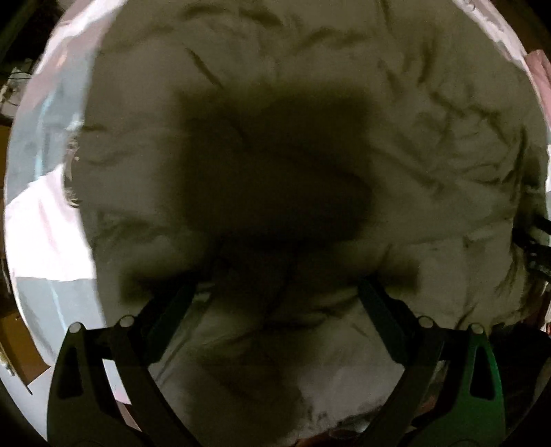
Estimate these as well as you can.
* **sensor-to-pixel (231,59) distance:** 0.104 meters
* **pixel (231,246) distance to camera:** 0.110 meters
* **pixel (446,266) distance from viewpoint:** 0.110 meters
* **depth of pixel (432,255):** 0.110 meters
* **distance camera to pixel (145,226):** 0.111 meters
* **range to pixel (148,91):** 0.099 meters
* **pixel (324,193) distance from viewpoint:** 0.109 meters
